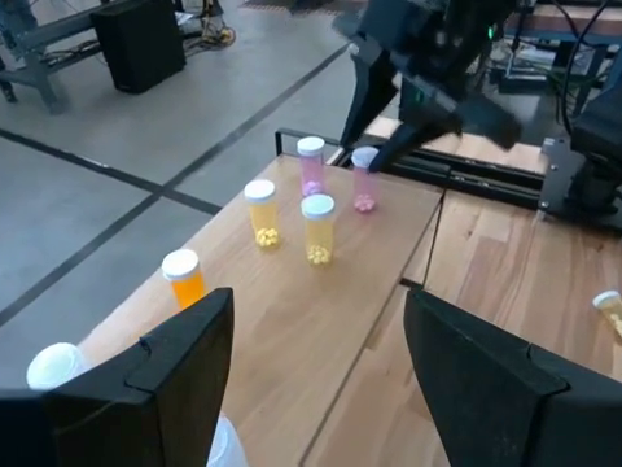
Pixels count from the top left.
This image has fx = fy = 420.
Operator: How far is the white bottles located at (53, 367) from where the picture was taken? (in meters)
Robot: 0.239 m
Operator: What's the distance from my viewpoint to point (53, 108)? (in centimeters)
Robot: 299.6 cm
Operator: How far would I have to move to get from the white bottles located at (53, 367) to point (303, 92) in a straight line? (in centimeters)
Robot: 300.0 cm
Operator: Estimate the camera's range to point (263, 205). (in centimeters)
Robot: 36.3 cm
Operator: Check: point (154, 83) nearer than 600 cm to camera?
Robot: yes
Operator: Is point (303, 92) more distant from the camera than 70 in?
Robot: yes
